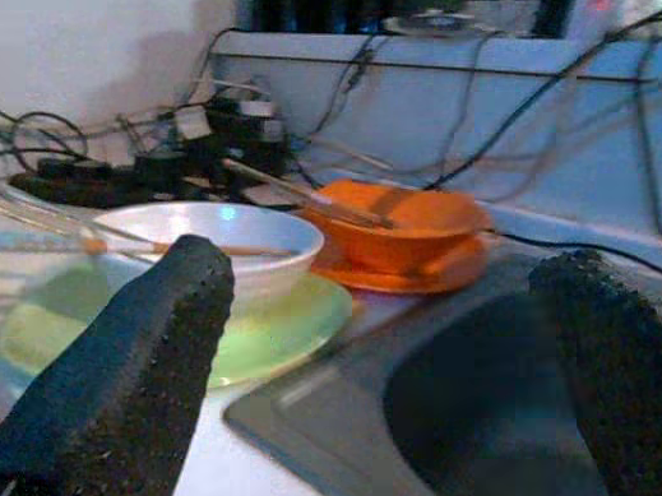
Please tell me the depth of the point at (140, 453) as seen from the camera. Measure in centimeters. 6.5
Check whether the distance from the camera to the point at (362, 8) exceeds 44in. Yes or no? no
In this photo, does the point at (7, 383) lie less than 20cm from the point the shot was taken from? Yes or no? no
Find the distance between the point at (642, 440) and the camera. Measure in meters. 0.071
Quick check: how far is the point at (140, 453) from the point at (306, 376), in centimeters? 26.1
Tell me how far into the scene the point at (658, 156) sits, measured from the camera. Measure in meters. 0.495
